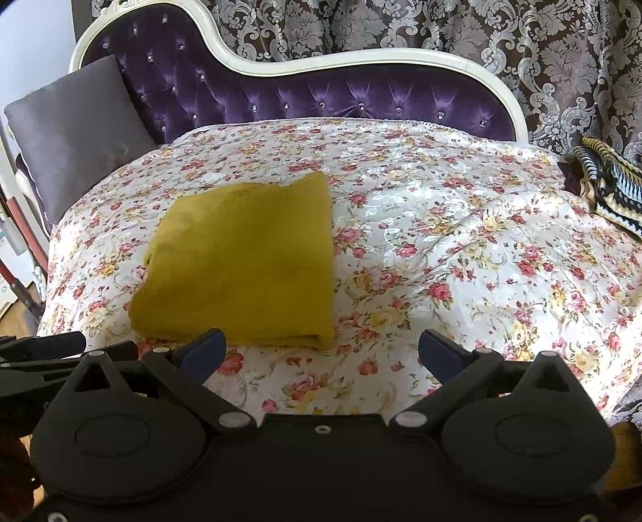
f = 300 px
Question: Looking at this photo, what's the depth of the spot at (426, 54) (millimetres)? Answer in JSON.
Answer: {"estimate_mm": 542}

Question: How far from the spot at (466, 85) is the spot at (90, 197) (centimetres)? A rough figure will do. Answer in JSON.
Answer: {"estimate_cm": 90}

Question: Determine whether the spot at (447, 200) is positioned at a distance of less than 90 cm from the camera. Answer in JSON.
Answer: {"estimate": true}

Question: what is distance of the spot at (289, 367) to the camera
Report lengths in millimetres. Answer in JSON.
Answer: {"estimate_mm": 230}

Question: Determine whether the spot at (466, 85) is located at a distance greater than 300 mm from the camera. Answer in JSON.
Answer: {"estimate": true}

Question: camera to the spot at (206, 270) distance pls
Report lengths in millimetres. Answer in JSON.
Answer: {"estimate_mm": 279}

